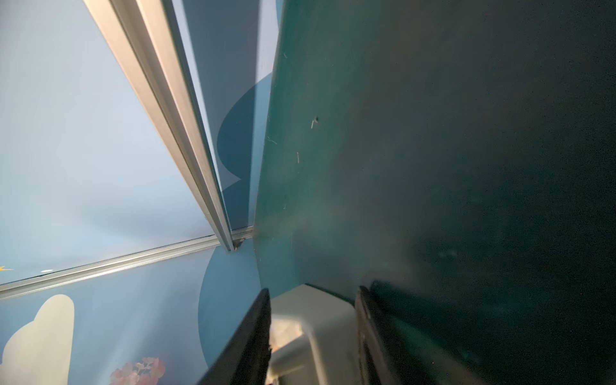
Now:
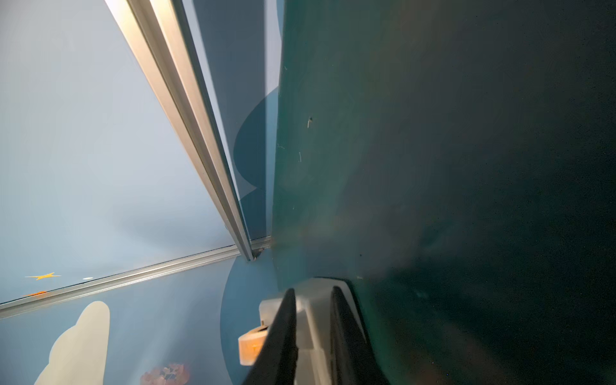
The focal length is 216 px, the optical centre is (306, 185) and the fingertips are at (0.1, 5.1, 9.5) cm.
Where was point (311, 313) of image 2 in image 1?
[315, 341]
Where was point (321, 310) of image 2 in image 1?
[329, 340]
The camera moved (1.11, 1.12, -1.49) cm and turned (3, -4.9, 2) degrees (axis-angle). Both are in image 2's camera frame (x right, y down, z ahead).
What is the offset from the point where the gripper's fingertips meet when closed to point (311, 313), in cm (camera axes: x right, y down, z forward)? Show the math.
Match in image 1: (315, 341)
Lens distortion: small
Corrected for the turn = (315, 341) rotated by (-3, 4.9, -2) degrees = (340, 360)
Disparity in y = 360 - 313 = 47 px
Pixels from centre = 360 - 185 = 175 px
Depth = (focal length * move down - pixels from centre * move ahead) / disparity = (216 * 1.12 - 175 * (-1.49)) / 47 = (241.92 - (-260.75)) / 47 = 502.67 / 47 = 10.7 cm
Right of the camera ≈ 0.2 cm
Down from the camera ≈ 5.9 cm
From the fingertips = (right, down, depth) - fingertips = (0.2, 5.9, 10.7) - (0.1, 5.1, 9.5) = (0.1, 0.8, 1.2) cm
Would closing now pinch that exact spot? maybe
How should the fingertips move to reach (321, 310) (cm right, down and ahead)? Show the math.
Match in image 1: (329, 340)
Lens distortion: small
Corrected for the turn = (329, 340) rotated by (-3, 4.9, -2) degrees = (355, 359)
Disparity in y = 359 - 310 = 49 px
Pixels from centre = 359 - 185 = 174 px
Depth = (focal length * move down - pixels from centre * move ahead) / disparity = (216 * 1.12 - 174 * (-1.49)) / 49 = (241.92 - (-259.26)) / 49 = 501.18 / 49 = 10.2 cm
Right of the camera ≈ 0.7 cm
Down from the camera ≈ 5.5 cm
From the fingertips = (right, down, depth) - fingertips = (0.7, 5.5, 10.2) - (0.1, 5.1, 9.5) = (0.6, 0.4, 0.7) cm
Would closing now pinch that exact spot? yes
